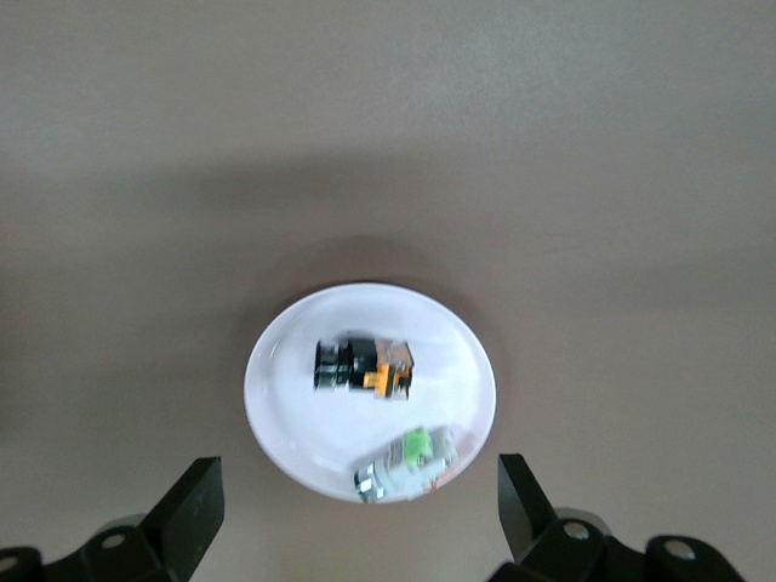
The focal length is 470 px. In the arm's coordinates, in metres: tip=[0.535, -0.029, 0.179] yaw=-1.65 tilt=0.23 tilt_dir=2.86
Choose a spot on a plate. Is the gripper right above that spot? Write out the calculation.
Plate: at (319, 435)
Going straight down, the gripper lands at: (383, 294)
Error right in the image ≈ -0.053 m
Error up in the image ≈ -0.123 m
Image right, in the arm's axes = (cos(yaw), sin(yaw)) = (cos(-1.65), sin(-1.65)) = (-0.079, -0.997)
Image up, in the arm's axes = (-sin(yaw), cos(yaw)) = (0.997, -0.079)
Move = error right * image right + error up * image up = -0.053 * (-0.079, -0.997) + (-0.123) * (0.997, -0.079) = (-0.118, 0.063) m
Goal = tip + move = (0.535, -0.029) + (-0.118, 0.063) = (0.417, 0.034) m
Distance to move = sqrt((-0.118)^2 + 0.063^2) = 0.134 m
Lined up (within 0.02 m)? 0.134 >= 0.02, so no
